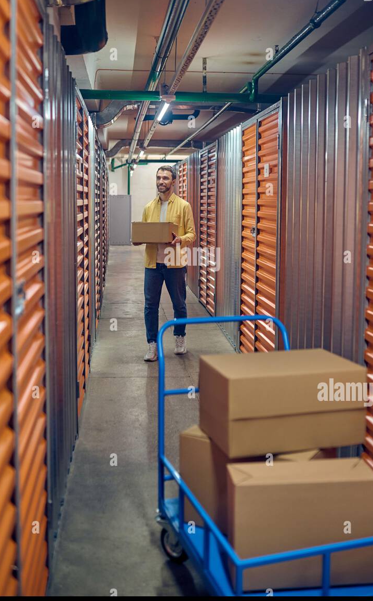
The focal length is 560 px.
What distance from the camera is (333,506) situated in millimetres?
2054

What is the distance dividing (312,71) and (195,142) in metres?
9.10

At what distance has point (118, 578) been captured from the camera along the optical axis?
2680mm

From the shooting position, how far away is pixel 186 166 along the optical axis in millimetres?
11554

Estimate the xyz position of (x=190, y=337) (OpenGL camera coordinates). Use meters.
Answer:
(0.06, -0.50, -7.50)

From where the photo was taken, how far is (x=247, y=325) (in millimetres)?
6245

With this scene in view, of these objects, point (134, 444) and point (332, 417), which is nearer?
point (332, 417)

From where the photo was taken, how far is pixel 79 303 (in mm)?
4838

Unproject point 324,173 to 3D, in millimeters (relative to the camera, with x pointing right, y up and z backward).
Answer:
(915, 839, -3666)

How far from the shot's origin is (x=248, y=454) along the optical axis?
2.18m

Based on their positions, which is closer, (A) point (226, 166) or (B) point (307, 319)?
(B) point (307, 319)

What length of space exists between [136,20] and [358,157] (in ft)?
14.8

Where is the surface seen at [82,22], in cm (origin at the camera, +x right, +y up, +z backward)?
(-82, 221, -438)

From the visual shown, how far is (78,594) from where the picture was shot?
258cm

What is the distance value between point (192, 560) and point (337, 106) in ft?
8.68

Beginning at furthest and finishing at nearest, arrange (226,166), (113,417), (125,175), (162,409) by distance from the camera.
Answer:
(125,175) > (226,166) > (113,417) > (162,409)

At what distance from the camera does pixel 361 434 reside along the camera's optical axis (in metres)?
2.30

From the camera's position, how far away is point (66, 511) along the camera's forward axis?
3.29m

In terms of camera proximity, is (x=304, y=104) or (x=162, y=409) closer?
(x=162, y=409)

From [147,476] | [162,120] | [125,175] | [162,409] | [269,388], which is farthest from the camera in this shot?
[125,175]

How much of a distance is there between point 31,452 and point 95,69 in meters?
7.40

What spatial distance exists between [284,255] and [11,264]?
321cm

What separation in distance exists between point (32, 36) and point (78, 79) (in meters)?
5.24
